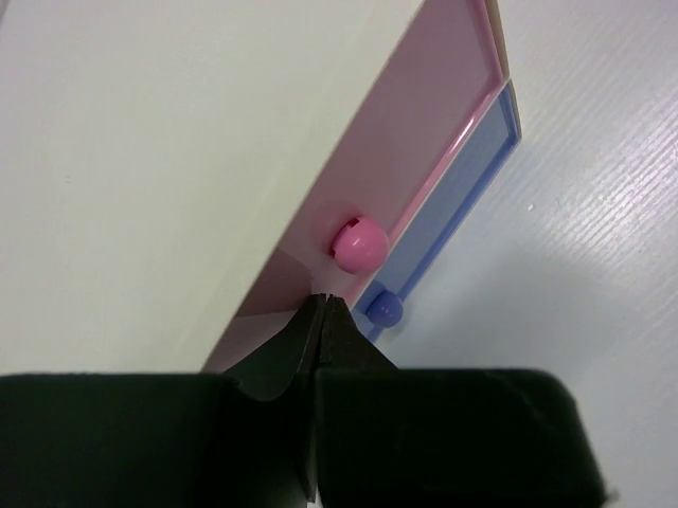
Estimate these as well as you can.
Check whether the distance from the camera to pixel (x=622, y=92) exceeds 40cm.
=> no
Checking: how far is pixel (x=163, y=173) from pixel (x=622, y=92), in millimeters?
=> Close to 214mm.
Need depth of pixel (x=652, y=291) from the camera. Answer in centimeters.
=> Around 19.4cm.
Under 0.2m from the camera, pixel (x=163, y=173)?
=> yes
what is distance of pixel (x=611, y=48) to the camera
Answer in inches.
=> 8.1in from the camera.
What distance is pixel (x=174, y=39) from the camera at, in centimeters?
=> 12.2cm or so.
